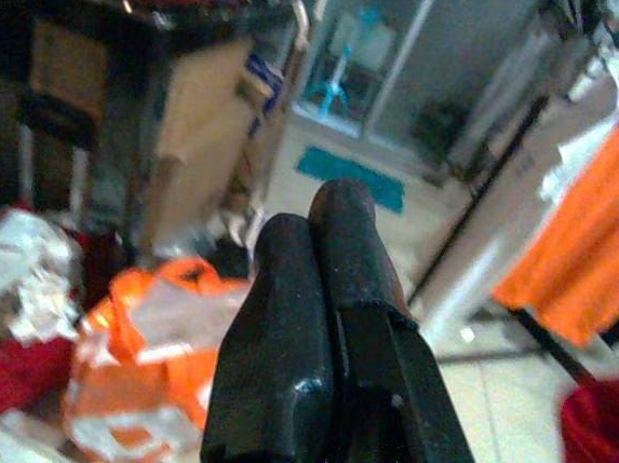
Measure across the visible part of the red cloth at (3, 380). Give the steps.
True span ≈ 11.9 cm
Edge pixels: (2, 343), (4, 410)
Span in the image = sqrt((4 - 2)^2 + (410 - 343)^2) = 67 px
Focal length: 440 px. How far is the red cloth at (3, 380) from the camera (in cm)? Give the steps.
Depth = focal length * true span / span in the image = 440 * 11.9 / 67 = 78.1 cm
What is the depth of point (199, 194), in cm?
109.3
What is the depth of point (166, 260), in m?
0.956
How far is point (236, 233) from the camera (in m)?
1.247
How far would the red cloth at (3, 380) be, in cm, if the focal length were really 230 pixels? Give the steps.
Depth = focal length * true span / span in the image = 230 * 11.9 / 67 = 40.9 cm
